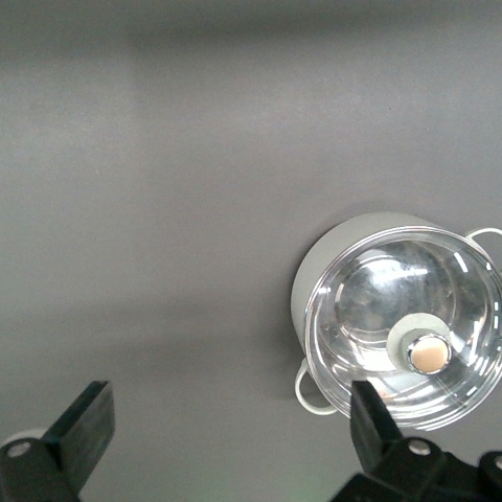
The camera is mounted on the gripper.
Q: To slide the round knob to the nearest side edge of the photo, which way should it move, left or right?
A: right
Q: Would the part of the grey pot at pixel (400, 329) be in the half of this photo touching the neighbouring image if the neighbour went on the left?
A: no
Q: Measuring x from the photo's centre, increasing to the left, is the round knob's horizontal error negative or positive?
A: negative
